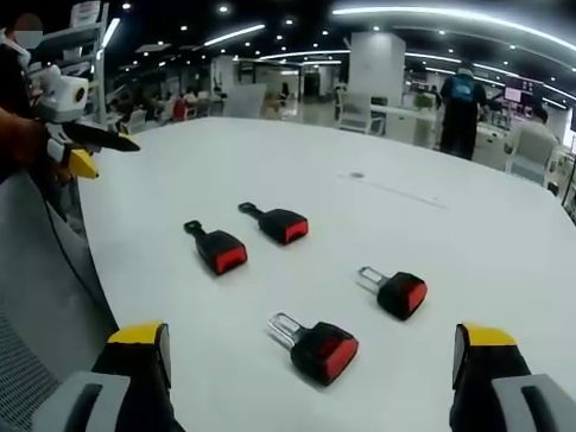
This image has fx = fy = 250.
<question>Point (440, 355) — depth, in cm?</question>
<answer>19.6 centimeters.</answer>
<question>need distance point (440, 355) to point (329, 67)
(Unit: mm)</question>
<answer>Just about 6442 millimeters.</answer>
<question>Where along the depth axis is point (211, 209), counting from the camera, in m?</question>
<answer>That's 0.491 meters.</answer>
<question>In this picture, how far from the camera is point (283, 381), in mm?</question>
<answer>That's 192 millimeters.</answer>
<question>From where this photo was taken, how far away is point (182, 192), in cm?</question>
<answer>It's 57.0 centimeters away.</answer>
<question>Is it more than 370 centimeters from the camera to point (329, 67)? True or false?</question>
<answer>True.</answer>
